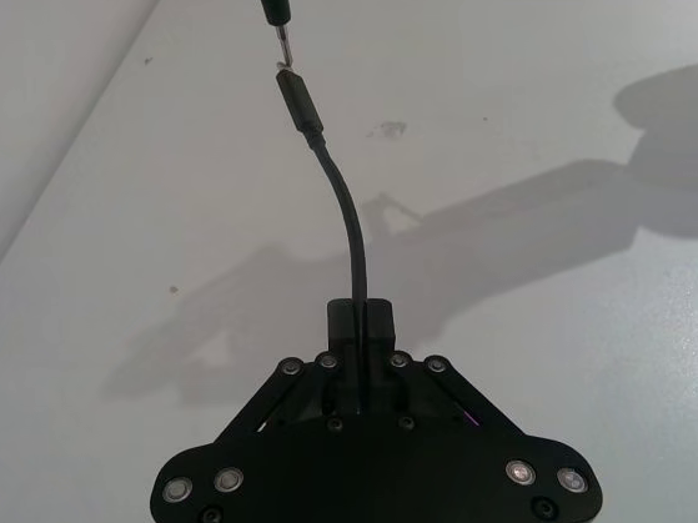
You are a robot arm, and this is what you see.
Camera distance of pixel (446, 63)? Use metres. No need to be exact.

Pixel (446, 63) sits 0.40 metres from the camera.

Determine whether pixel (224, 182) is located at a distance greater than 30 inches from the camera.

no

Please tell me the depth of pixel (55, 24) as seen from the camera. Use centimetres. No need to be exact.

From the viewpoint of this photo, pixel (55, 24) is 50 centimetres away.

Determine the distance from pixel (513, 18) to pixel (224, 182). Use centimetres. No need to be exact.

Pixel (224, 182) lies at a distance from pixel (513, 18) of about 27 centimetres.

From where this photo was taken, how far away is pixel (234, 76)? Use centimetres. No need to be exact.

The camera sees pixel (234, 76) at a depth of 46 centimetres.

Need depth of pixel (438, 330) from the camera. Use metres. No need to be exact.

Looking through the camera, pixel (438, 330) is about 0.28 metres away.

